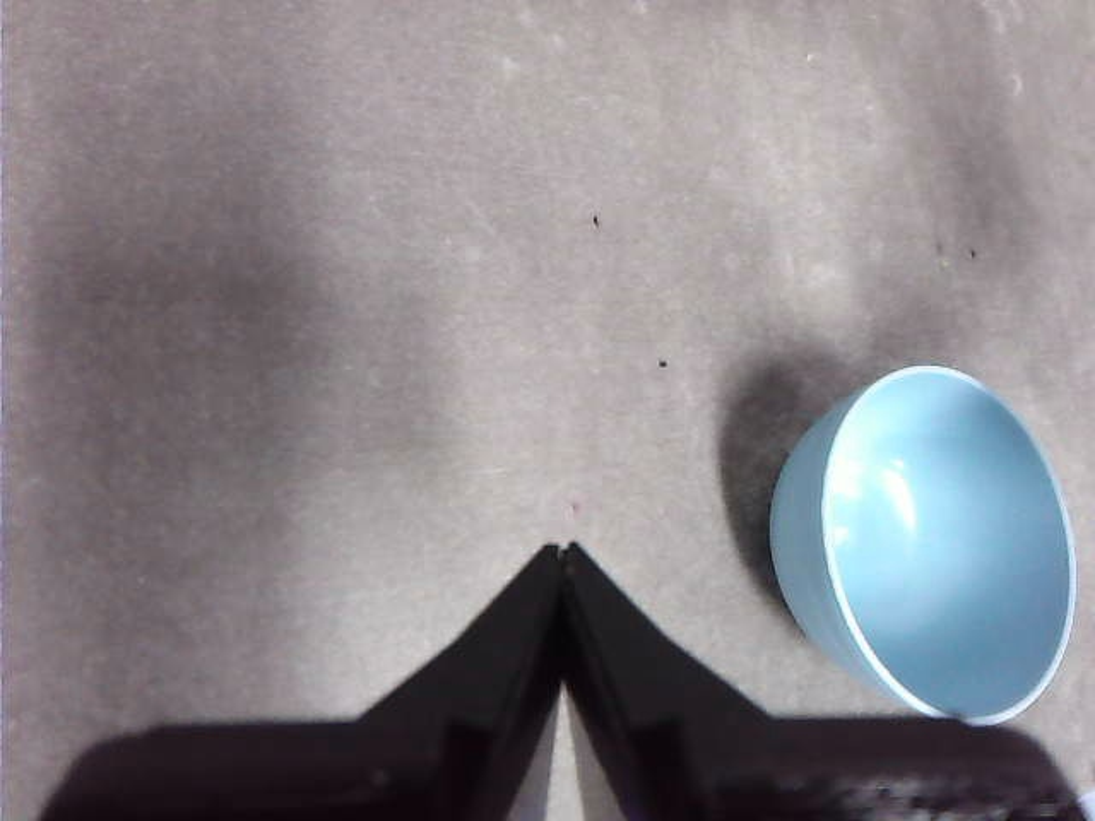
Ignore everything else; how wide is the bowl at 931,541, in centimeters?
11.4cm

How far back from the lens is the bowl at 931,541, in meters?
0.317m

